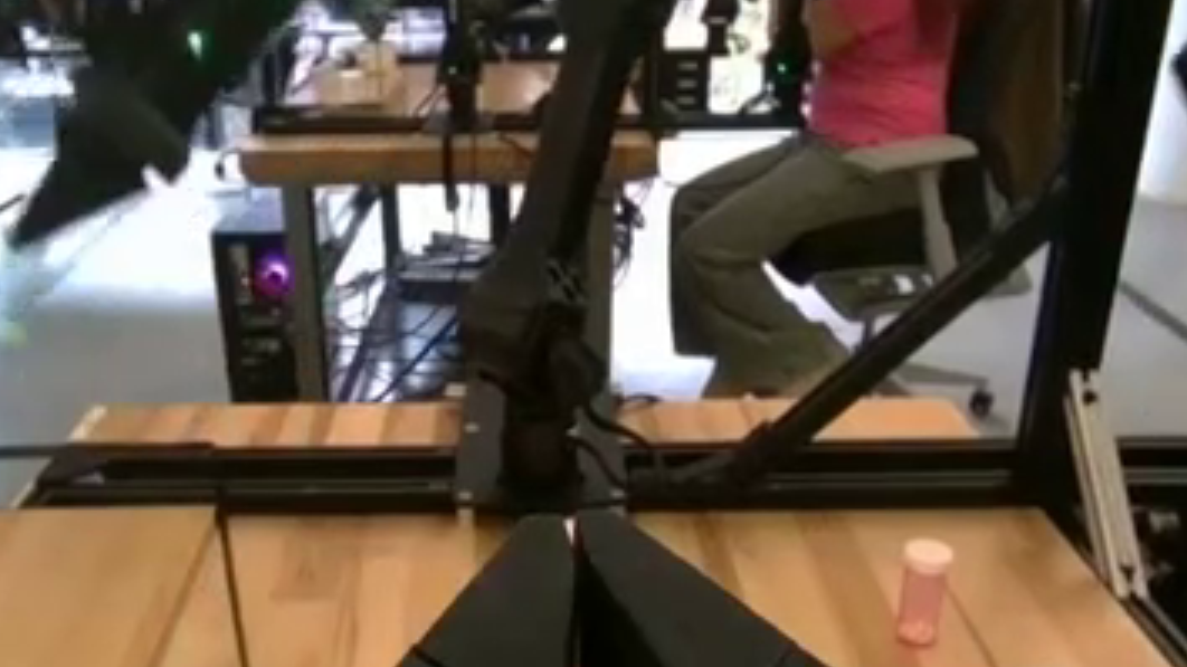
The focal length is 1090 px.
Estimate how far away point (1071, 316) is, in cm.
72.4
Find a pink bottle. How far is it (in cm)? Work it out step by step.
Pixel: (930, 558)
Endpoints: (916, 646), (930, 539)
Size in the image = √((930 - 916)² + (646 - 539)²) = 108 px
Actual size ≈ 6.4 cm
Depth = focal length × actual size / size in the image = 1090 × 6.4 / 108 = 64.6 cm
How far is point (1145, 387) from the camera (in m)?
2.785
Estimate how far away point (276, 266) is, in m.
2.541
